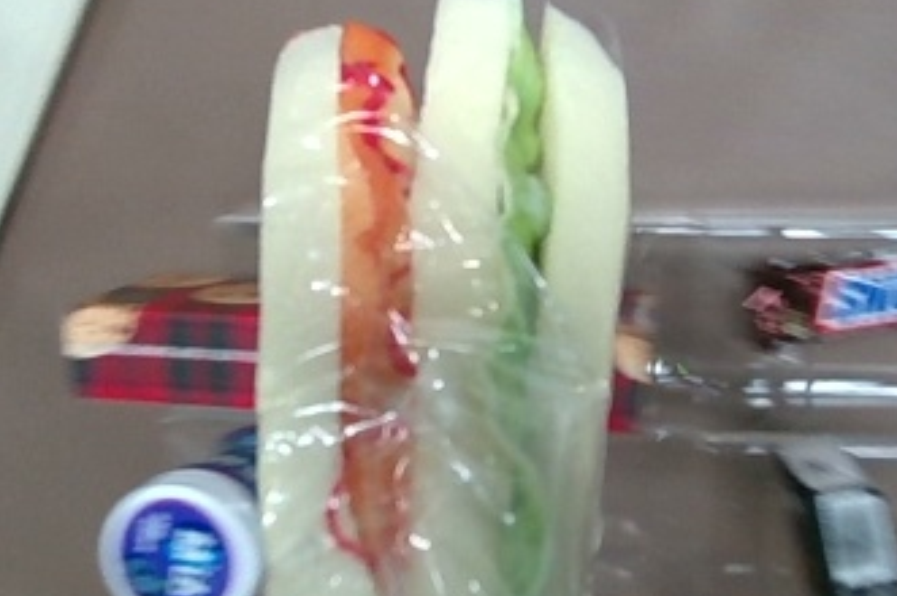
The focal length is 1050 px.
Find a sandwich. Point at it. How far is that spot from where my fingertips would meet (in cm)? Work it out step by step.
Where the fingertips would meet: pixel (461, 585), depth ~ 15.5 cm
Sandwich: pixel (440, 442), depth ~ 12.6 cm
Ahead = object depth - fingertip depth = 12.6 - 15.5 = -2.9 cm
Right of the fingertips ~ -0.1 cm
Down from the fingertips ~ -2.7 cm
Distance = sqrt(ahead**2 + right**2 + down**2) = sqrt((-2.9)**2 + (-0.1)**2 + (-2.7)**2) = 4.0 cm
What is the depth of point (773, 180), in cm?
49.5
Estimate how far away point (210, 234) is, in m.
0.53
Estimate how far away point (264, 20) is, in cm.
52.1
